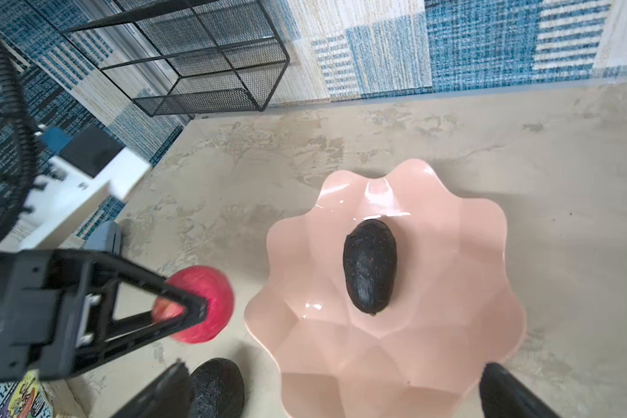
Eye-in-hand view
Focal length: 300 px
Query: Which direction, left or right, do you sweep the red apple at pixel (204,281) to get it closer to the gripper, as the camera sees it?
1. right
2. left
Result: 1. right
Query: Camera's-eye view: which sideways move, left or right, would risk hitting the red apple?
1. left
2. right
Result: 1. left
